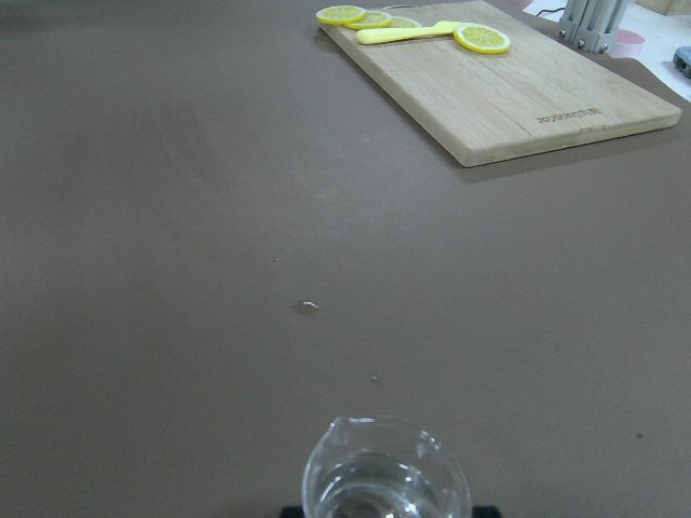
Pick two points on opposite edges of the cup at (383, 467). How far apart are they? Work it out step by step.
Real size ≈ 6.5 cm
Edges: (306, 467), (459, 467)
Apparent size = 459 - 306 = 153 px
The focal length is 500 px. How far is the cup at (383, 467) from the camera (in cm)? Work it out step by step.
Depth = focal length * real size / apparent size = 500 * 6.5 / 153 = 21.2 cm
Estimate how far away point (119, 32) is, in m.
0.55
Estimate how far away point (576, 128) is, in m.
0.42
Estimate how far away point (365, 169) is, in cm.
38.4
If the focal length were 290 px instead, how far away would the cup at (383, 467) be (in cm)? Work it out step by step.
Depth = focal length * real size / apparent size = 290 * 6.5 / 153 = 12.3 cm
